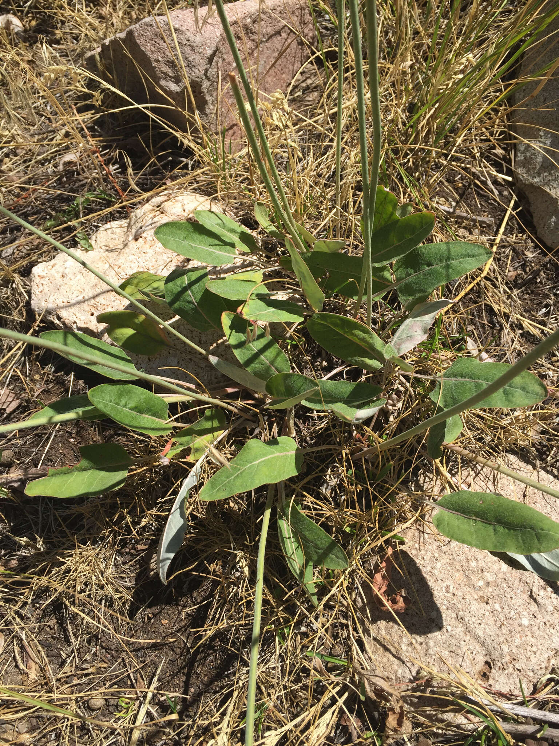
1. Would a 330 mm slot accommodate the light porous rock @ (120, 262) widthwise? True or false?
True
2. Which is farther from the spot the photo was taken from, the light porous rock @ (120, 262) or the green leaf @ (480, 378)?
The light porous rock
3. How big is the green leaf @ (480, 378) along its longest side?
Around 85 mm
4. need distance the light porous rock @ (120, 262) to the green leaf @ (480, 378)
Around 361 mm
